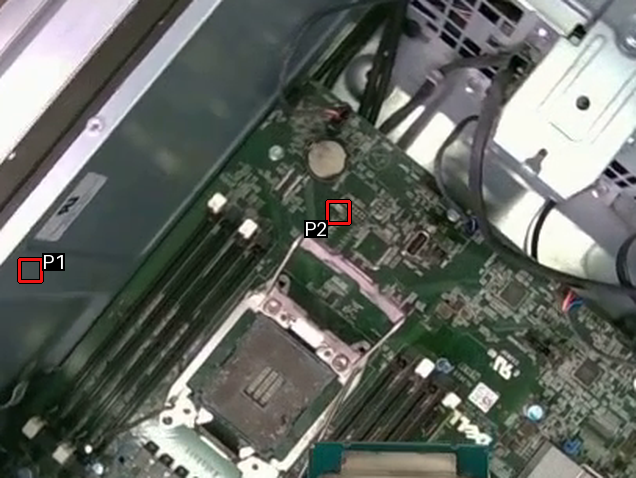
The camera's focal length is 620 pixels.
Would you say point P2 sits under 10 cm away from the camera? No.
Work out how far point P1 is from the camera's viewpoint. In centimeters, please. 23.6
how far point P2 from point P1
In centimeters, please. 15.7
